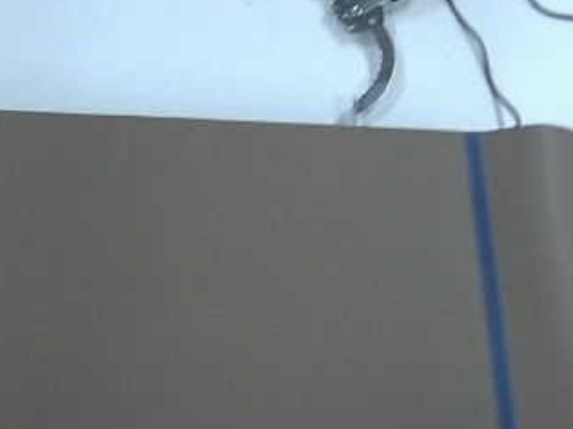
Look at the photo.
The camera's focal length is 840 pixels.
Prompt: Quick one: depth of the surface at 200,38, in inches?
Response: I'd estimate 27.7 inches.

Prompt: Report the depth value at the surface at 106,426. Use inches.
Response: Around 17.9 inches.

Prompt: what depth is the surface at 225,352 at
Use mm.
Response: It's 478 millimeters away.

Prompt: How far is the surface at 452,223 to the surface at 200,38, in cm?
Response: ~29.2 centimeters

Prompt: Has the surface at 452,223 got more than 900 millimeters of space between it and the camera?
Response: no

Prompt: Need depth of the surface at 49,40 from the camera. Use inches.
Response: Looks like 27.2 inches.

